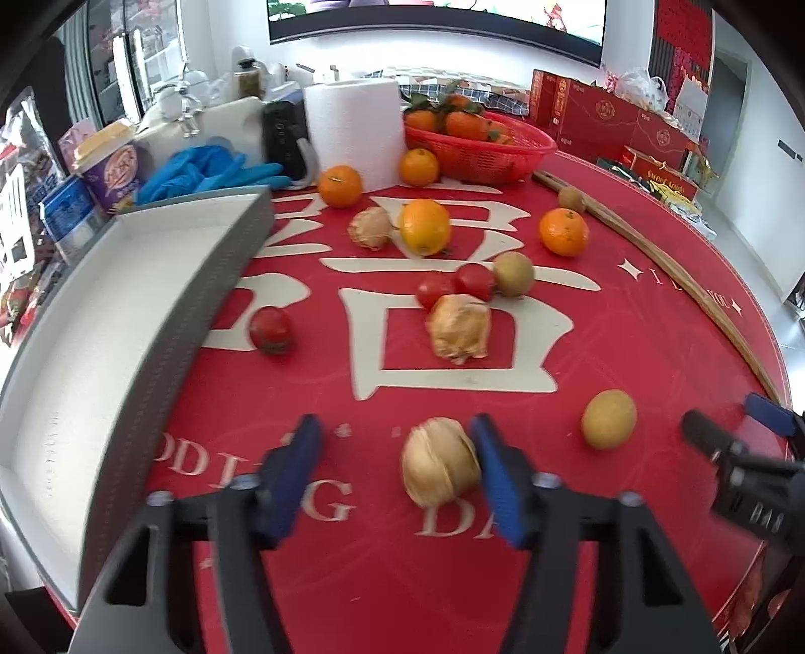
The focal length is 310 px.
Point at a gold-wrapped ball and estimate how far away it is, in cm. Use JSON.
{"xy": [459, 321], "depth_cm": 13.2}
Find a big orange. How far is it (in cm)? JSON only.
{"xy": [563, 228], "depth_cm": 17.7}
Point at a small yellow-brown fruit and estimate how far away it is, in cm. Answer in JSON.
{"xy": [440, 462], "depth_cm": 9.6}
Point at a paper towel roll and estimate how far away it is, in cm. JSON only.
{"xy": [353, 116], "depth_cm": 18.9}
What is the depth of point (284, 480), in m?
0.078
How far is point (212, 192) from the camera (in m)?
0.195
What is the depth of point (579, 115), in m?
0.885
